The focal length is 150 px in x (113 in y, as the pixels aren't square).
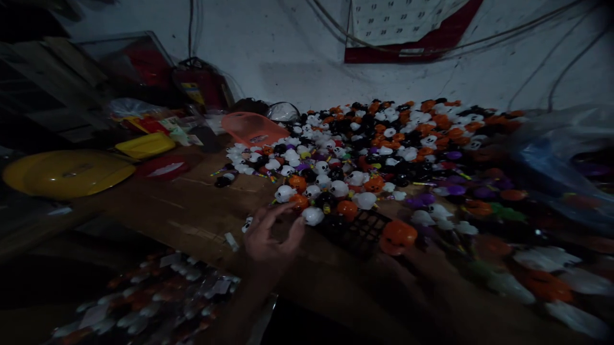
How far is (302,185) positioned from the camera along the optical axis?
305mm

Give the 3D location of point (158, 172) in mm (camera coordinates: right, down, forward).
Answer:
(-511, 4, 507)

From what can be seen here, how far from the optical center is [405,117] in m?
0.546

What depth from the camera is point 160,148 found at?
1.951 feet

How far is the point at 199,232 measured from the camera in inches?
13.14

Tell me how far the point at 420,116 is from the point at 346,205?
522mm

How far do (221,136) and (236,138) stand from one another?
17.6cm

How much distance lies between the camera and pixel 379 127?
540mm

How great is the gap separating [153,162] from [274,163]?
1.660ft

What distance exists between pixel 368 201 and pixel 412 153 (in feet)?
1.062

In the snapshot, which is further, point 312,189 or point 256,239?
point 312,189

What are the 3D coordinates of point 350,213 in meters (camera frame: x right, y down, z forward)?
(0.067, 0.092, 0.250)

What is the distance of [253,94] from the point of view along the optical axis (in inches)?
35.78

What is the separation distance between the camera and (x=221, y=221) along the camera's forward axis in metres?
0.359

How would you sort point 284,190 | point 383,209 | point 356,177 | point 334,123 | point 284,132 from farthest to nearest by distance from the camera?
point 284,132
point 334,123
point 383,209
point 356,177
point 284,190

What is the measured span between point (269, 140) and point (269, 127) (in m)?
0.085

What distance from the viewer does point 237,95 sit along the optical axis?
960 mm

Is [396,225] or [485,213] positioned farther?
[485,213]

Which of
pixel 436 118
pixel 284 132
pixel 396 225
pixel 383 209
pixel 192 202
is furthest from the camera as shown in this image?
pixel 284 132

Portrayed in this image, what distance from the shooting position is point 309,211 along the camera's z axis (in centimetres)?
23.7

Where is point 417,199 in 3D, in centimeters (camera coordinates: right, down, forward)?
(25.2, 8.7, 35.6)

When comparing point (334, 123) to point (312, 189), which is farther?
point (334, 123)

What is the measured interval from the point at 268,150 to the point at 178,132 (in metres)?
0.471
